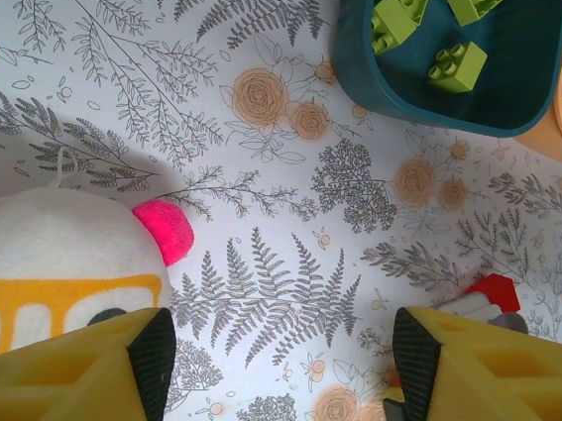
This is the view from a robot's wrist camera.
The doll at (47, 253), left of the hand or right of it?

To grasp the doll at (47, 253), the jaws have to slide left.

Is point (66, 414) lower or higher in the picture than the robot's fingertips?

In the picture, point (66, 414) appears lower than the robot's fingertips.

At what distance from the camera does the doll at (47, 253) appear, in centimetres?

Along the camera's viewing axis, the doll at (47, 253) is 16.2cm out.

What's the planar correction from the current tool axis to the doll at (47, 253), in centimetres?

The in-plane displacement from the gripper axis to the doll at (47, 253) amounts to 10.0cm to the left and 2.5cm down.

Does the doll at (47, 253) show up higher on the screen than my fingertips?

Yes.

